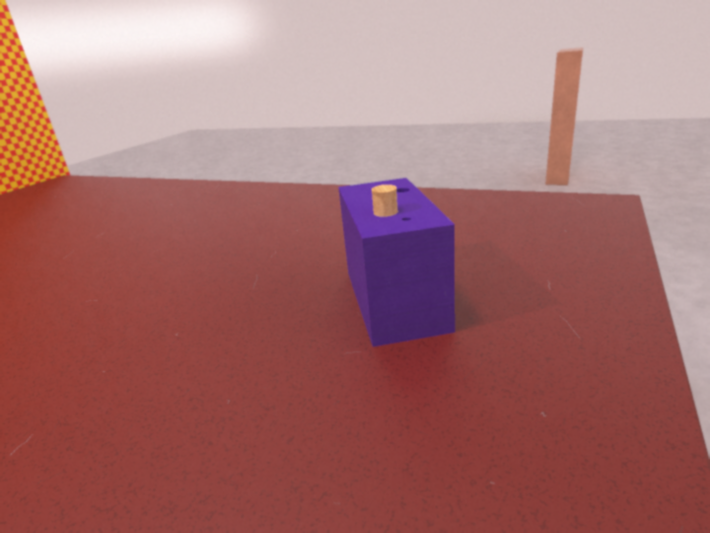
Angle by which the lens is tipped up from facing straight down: 64 degrees
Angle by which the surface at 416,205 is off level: 0 degrees
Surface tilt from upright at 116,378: 90 degrees
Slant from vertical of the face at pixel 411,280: 0 degrees
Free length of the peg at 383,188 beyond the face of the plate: 1.5 cm
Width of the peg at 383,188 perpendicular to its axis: 1.5 cm
